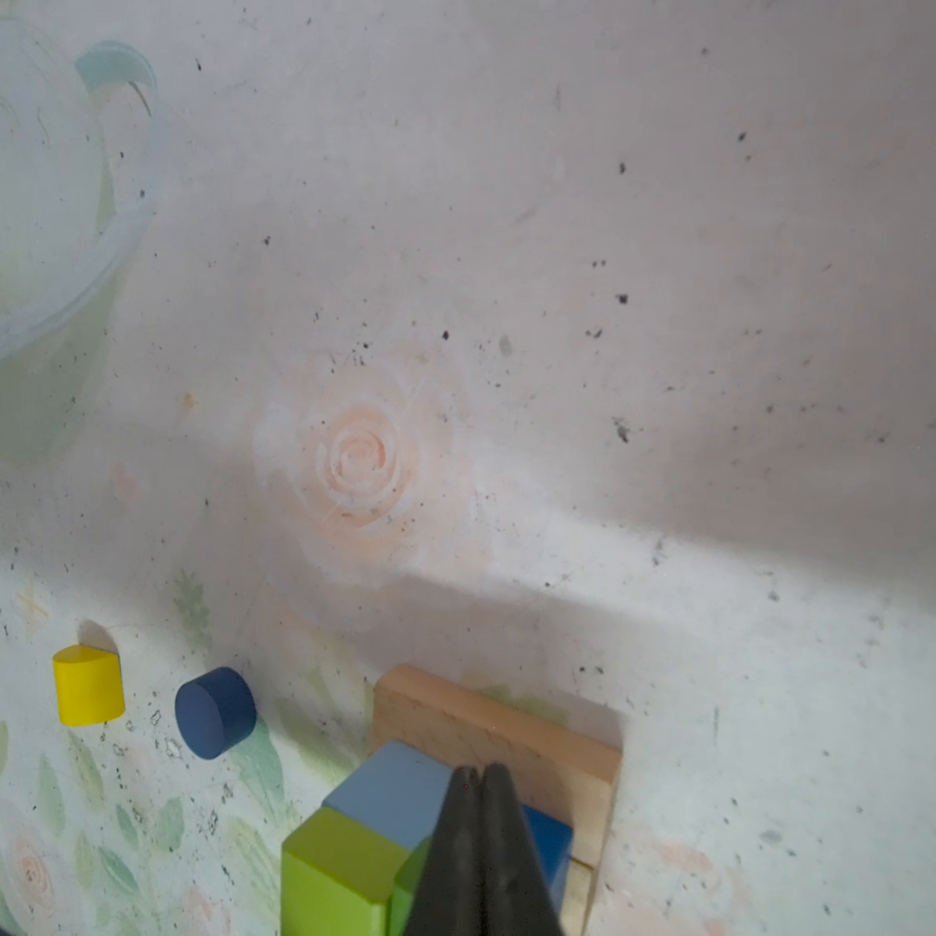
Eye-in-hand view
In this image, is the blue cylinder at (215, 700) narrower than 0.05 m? Yes.
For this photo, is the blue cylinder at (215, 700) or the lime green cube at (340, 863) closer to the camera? The lime green cube.
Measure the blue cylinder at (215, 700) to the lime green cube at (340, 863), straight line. 0.109 m.
